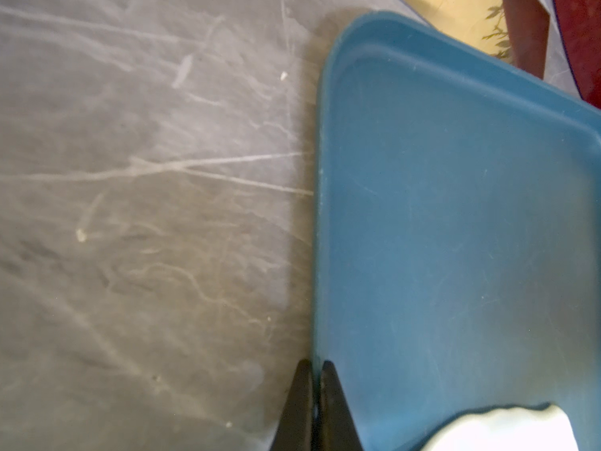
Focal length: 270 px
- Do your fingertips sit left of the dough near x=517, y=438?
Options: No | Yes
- Yes
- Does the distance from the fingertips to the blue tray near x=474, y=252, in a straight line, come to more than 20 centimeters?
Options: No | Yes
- No
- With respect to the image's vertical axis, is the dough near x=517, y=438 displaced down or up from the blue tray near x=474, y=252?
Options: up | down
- down
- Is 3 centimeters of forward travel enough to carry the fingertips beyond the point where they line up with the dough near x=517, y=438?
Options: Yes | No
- Yes
